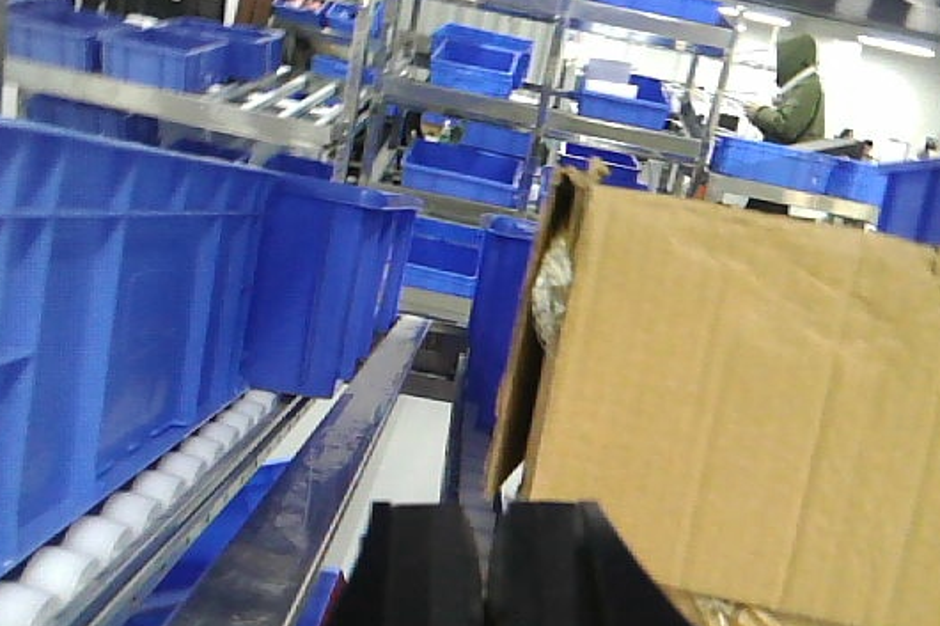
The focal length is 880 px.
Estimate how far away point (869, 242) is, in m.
0.338
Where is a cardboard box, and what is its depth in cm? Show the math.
Position in the image: (800, 410)
Edge pixels: (763, 607), (835, 229)
Span in pixels = sqrt((835 - 763)^2 + (607 - 229)^2) = 385 px
True span ≈ 15.0 cm
Distance = focal length * true span / span in pixels = 880 * 15.0 / 385 = 34.3 cm
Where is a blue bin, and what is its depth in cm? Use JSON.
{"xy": [506, 250], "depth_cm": 65.2}
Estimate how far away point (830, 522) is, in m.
0.345
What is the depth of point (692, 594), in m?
0.356
